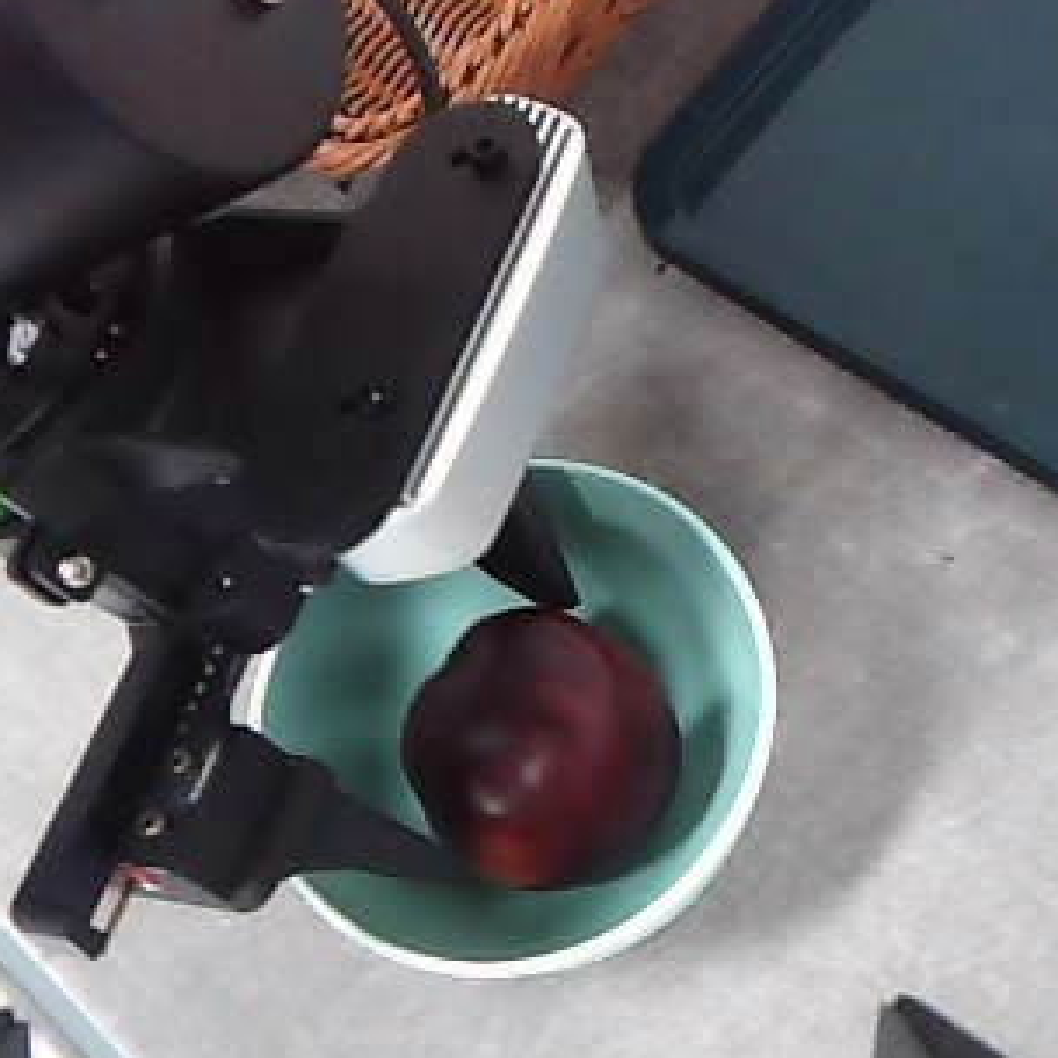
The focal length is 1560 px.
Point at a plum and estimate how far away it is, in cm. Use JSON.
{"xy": [537, 746], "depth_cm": 32.5}
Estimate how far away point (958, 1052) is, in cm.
10.9
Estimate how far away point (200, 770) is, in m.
0.274
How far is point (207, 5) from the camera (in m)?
0.177
